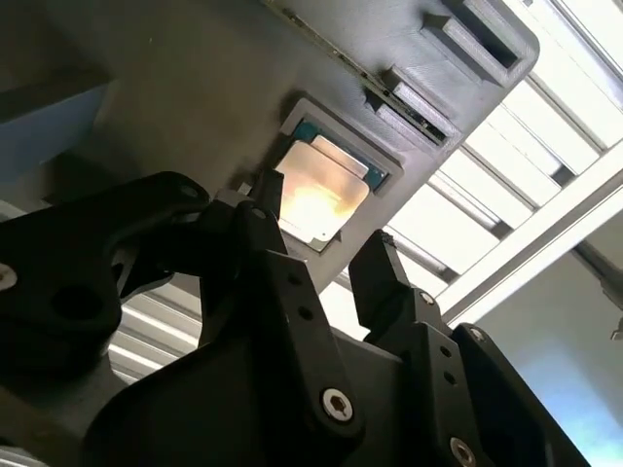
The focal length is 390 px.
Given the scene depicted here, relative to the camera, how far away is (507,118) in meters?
0.182

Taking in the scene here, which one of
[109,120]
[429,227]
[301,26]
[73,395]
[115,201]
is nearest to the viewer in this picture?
[73,395]

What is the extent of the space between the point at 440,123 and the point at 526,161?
6.9cm

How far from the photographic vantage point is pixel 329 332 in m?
0.077

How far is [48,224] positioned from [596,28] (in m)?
0.212

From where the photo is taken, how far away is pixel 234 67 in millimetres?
163

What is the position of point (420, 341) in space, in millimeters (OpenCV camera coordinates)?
(26, 26, 91)

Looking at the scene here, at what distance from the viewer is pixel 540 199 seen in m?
0.204

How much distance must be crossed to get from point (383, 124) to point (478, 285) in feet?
0.403

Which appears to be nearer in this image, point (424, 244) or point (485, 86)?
point (485, 86)

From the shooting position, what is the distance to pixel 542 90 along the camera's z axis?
0.573 ft

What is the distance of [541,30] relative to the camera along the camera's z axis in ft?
0.533

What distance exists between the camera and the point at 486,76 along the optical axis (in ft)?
0.490

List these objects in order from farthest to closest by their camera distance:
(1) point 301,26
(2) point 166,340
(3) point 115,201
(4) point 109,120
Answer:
(2) point 166,340 > (4) point 109,120 > (1) point 301,26 > (3) point 115,201

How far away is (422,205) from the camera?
20.6cm

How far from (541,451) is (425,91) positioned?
0.138m

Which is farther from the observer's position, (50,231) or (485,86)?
(485,86)

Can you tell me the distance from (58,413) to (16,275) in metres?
0.024

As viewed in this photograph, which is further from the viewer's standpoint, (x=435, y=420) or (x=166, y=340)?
(x=166, y=340)

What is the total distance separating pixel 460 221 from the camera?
0.211m

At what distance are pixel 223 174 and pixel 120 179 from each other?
0.052 meters

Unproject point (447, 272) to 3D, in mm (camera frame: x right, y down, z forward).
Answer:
(82, 24, 231)

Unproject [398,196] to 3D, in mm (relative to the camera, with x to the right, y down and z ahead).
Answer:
(44, -18, 193)
